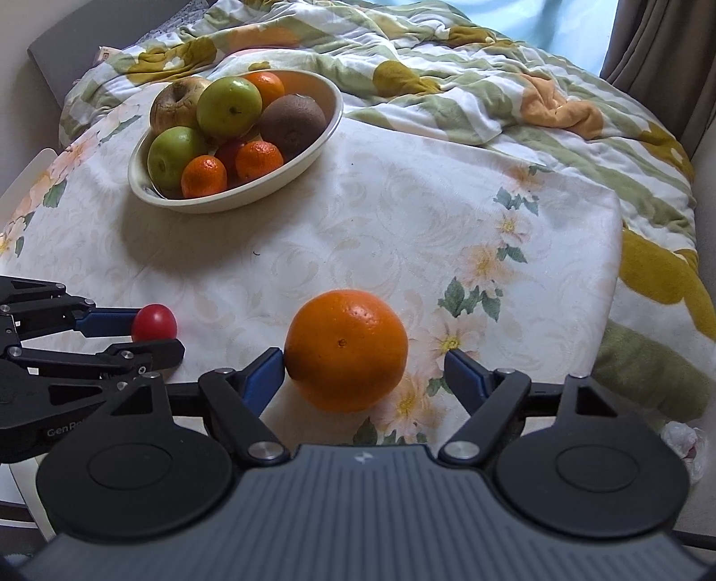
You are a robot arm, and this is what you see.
Would the large orange at 347,342 go between two walls 0.9 in apart? nope
how far the large orange at 347,342 from the red cherry tomato at 155,321
Roughly is fine. Somewhere around 5 in.
Figure out whether the large orange at 347,342 or the red cherry tomato at 155,321 is nearer the camera. Pretty sure it's the large orange.
Find the distance between the bowl and the camera. Roughly is fine. Somewhere near 11 in.
